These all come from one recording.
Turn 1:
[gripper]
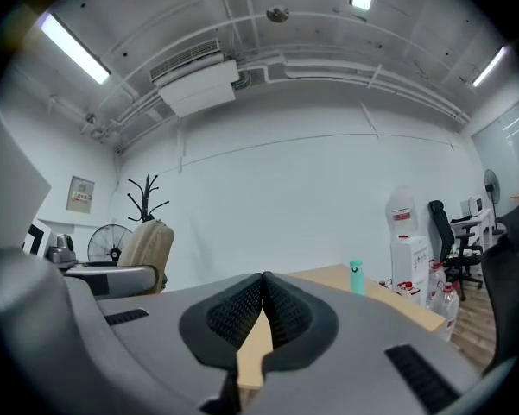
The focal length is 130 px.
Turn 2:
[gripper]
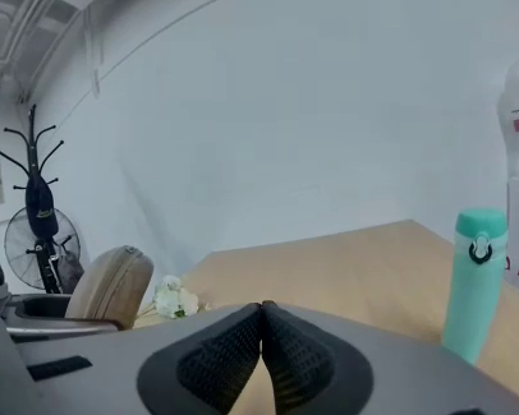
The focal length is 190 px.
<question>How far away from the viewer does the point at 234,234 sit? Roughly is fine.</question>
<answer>Approximately 1.1 m</answer>
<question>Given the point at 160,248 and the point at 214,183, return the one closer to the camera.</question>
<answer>The point at 214,183</answer>
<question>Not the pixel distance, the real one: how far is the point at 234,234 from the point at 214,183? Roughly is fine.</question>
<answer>Approximately 0.3 m</answer>
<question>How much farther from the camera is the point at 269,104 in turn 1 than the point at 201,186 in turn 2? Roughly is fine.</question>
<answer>0.6 m</answer>
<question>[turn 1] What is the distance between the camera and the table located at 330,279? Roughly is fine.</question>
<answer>Approximately 0.9 m</answer>
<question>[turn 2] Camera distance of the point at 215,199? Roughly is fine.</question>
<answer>Approximately 1.1 m</answer>
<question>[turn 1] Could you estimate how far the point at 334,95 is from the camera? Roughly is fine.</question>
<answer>Approximately 1.5 m</answer>
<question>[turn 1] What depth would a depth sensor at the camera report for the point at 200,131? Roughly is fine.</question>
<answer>Approximately 1.8 m</answer>
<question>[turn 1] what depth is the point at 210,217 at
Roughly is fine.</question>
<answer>Approximately 1.5 m</answer>
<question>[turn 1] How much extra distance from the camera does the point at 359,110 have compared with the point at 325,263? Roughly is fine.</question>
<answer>Approximately 0.2 m</answer>
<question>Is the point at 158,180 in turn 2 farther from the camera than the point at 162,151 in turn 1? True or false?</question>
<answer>False</answer>
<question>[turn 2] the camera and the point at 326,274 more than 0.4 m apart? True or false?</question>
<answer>True</answer>
